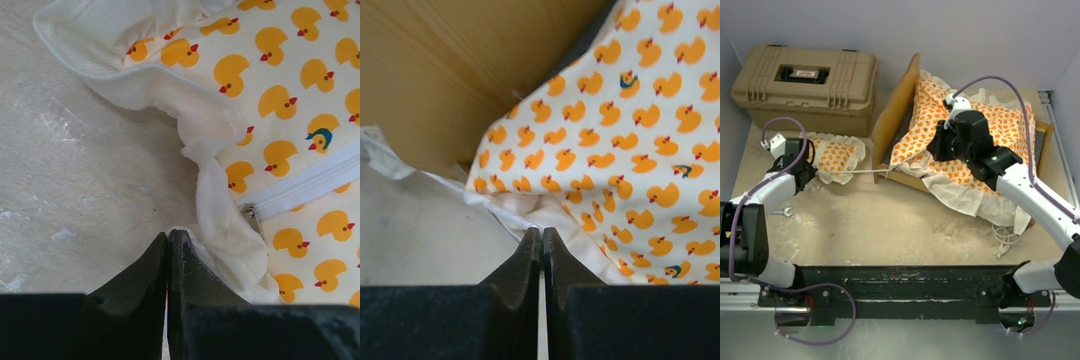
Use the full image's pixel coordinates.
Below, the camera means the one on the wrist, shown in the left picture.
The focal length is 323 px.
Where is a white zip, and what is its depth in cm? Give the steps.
Position in the image: (337, 169)
Edges: (329, 154), (346, 182)
Span in the image = √((346 − 329)² + (182 − 154)²) = 33 px
Physical span ≈ 1.5 cm
Distance = focal length × physical span / span in the image = 323 × 1.5 / 33 = 14.7 cm
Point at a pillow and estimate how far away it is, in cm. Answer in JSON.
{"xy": [318, 150], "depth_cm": 14.1}
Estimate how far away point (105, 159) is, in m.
0.179
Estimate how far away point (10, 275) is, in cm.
17.4
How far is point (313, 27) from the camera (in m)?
0.144
